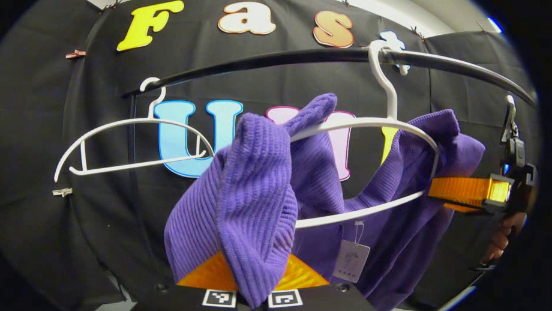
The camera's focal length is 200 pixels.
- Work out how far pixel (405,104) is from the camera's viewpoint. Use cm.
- approximately 74.9 cm
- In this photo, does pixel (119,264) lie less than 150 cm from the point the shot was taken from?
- yes
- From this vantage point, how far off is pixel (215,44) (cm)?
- approximately 60.4 cm
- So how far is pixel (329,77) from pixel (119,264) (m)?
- approximately 1.497 m
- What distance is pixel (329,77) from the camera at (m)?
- approximately 0.681 m
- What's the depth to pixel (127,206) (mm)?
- approximately 611 mm
